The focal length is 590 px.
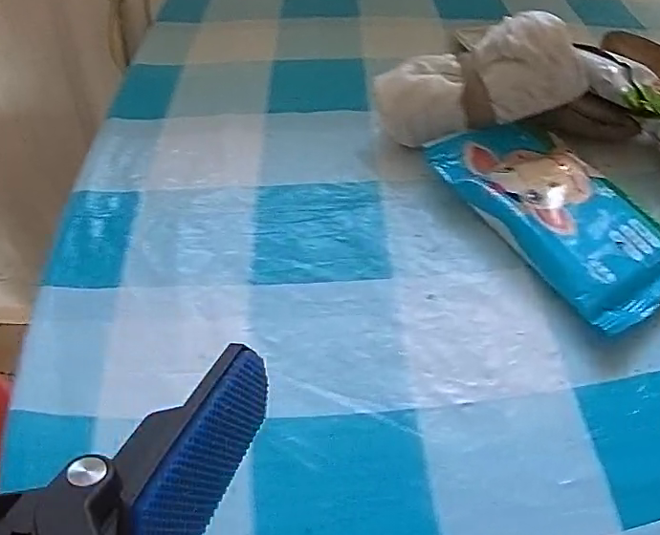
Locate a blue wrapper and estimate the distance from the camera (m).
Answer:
(565, 225), 0.225 m

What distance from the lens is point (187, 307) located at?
8.82 inches

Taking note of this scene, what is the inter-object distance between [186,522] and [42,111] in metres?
0.578

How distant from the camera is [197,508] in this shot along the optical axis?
0.091 metres

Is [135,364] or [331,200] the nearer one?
[135,364]

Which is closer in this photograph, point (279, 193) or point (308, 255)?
point (308, 255)

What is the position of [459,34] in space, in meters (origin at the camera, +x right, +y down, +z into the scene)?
(0.078, -0.146, 0.342)

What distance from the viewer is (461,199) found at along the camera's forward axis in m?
0.257

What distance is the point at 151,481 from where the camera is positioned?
0.082m

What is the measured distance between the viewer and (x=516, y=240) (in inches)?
8.96

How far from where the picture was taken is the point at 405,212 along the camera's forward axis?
0.252 metres

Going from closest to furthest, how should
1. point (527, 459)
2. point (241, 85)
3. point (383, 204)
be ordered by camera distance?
1. point (527, 459)
2. point (383, 204)
3. point (241, 85)

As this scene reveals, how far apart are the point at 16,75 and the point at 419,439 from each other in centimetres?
54.1

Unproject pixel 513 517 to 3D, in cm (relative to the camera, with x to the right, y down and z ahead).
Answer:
(5.2, 7.9, 16.4)

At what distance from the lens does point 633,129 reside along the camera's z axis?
10.28 inches

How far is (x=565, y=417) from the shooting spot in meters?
0.185

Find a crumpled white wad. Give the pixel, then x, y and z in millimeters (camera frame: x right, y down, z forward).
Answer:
[485,77], at (69, -86, 249)

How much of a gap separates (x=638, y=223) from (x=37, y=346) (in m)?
0.254

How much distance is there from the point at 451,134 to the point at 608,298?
0.108 m

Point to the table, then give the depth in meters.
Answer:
[345,526], 0.167 meters
